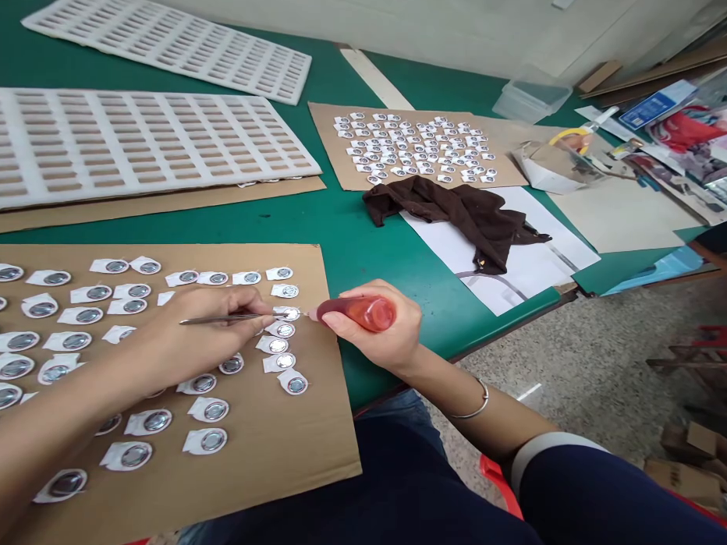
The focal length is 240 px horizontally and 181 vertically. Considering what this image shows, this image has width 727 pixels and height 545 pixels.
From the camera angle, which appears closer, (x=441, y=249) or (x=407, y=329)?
(x=407, y=329)

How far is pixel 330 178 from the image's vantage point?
1.348 feet

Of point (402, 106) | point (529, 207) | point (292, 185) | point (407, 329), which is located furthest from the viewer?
point (402, 106)

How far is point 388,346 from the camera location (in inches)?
8.13

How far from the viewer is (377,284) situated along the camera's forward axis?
225 millimetres

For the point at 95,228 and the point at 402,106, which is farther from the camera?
the point at 402,106

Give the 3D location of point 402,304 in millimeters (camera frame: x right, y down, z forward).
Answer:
(33, 36, 207)

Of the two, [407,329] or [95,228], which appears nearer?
[407,329]

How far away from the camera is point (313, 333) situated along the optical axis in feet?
0.869

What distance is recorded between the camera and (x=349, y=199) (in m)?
0.400

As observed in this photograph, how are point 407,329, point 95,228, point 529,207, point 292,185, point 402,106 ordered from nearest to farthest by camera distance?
point 407,329
point 95,228
point 292,185
point 529,207
point 402,106

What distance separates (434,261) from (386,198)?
6.20 inches

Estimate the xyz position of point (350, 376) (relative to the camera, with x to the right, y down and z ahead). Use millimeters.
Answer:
(-14, 146, 257)

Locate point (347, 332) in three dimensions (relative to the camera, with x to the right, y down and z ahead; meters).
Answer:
(-0.013, 0.064, 0.194)

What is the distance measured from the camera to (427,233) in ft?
1.335

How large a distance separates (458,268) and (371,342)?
9.77 inches

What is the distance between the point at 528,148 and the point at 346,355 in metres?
0.756

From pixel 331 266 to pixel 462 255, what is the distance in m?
0.222

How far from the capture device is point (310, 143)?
44.0 cm

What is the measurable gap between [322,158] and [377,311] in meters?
0.400

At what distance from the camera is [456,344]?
321 mm

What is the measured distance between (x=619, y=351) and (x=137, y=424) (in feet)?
8.178

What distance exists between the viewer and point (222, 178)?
33.2 cm
